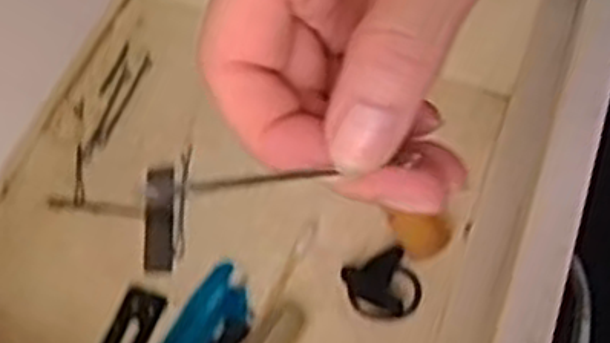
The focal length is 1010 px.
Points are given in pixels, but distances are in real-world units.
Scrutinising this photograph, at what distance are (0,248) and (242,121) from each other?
24.1 cm

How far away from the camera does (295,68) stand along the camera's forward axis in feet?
0.838

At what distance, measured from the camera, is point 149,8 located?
1.716 feet

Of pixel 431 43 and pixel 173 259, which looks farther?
pixel 173 259

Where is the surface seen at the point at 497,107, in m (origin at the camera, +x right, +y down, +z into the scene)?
(0.094, -0.031, 0.496)

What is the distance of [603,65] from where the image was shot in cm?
32.7

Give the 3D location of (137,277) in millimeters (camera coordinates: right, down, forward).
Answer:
(-73, 46, 441)

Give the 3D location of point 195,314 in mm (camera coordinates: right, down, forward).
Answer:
(-47, 61, 435)

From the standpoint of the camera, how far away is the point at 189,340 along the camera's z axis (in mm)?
430

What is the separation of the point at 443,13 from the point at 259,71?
0.152ft

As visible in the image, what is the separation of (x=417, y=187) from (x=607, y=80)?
10.7 cm

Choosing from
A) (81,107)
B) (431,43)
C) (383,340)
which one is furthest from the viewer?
(81,107)

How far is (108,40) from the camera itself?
50.9 centimetres

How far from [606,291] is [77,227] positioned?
0.875ft

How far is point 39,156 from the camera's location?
1.540 feet

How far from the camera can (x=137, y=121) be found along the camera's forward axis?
48.4 centimetres

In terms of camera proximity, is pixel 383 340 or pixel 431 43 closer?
pixel 431 43

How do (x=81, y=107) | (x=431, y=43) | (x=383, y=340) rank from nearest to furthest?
(x=431, y=43)
(x=383, y=340)
(x=81, y=107)

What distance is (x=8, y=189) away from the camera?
0.462m

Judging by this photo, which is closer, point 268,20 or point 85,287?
point 268,20

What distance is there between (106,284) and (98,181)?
0.170ft

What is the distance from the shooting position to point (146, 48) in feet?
1.667

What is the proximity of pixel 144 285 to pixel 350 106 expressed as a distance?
23.1 centimetres
